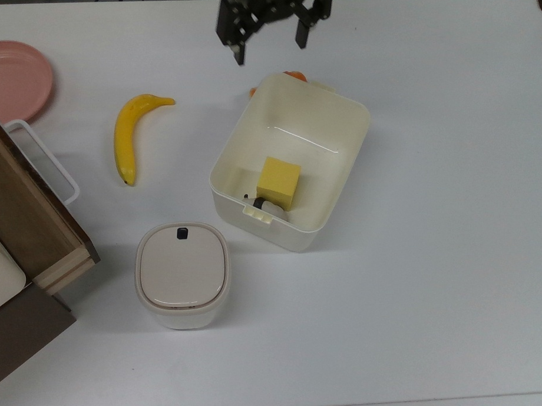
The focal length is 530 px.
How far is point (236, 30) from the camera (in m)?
0.666
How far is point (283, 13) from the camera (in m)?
0.655
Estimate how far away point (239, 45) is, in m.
0.668
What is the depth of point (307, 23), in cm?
68.5
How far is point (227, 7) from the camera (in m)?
0.620
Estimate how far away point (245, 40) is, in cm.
66.4
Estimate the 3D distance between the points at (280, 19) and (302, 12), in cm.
2.8
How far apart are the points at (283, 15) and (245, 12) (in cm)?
4.7
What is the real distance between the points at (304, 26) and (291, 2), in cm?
6.5
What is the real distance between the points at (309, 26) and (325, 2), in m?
0.037
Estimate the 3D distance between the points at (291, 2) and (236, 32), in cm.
7.8
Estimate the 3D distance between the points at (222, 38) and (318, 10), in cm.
13.7
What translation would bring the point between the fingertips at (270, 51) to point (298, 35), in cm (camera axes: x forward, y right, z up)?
0.0, 4.0, 2.2
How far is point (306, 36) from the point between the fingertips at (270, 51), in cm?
5.2
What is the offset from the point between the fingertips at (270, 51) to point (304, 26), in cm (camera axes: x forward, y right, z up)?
-2.4, 4.5, 2.7
